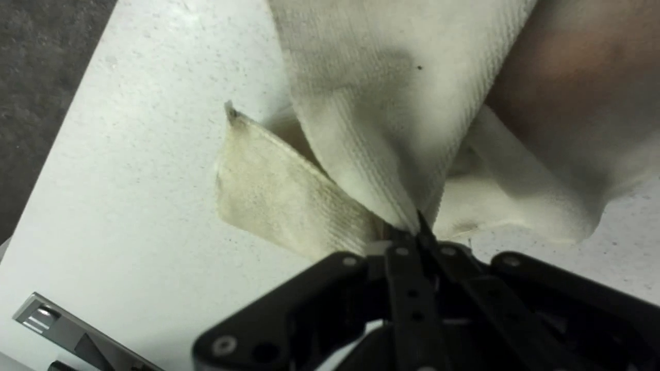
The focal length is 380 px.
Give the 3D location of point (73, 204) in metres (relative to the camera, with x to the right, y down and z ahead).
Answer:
(-0.271, 0.020, 0.399)

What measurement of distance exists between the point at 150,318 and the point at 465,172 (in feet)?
1.844

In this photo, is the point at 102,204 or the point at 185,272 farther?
the point at 185,272

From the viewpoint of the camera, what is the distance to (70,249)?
1.596 feet

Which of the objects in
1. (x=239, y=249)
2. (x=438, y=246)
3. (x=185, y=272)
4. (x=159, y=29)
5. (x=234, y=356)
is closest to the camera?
(x=234, y=356)

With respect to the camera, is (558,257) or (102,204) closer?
(558,257)

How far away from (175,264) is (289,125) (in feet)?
0.919

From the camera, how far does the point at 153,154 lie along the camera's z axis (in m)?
0.297

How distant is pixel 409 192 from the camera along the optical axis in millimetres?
154

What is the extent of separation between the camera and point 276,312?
9.7cm

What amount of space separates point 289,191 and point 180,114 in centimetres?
11.0

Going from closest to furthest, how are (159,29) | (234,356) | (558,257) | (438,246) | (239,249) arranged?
1. (234,356)
2. (438,246)
3. (159,29)
4. (558,257)
5. (239,249)

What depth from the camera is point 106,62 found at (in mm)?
246

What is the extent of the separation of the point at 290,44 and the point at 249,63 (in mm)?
44

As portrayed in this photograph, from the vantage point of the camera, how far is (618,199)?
0.200 meters

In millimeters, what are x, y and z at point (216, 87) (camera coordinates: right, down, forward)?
(-70, -60, 232)

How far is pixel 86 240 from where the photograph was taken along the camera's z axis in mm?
454

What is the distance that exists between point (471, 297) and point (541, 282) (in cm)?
2.8

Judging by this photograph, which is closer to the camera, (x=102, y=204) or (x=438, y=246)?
(x=438, y=246)

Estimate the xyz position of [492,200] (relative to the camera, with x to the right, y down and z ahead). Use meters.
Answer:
(0.085, 0.008, 0.200)

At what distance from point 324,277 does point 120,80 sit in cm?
22.1

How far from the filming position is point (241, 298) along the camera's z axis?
1.417 feet

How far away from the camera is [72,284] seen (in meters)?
0.579
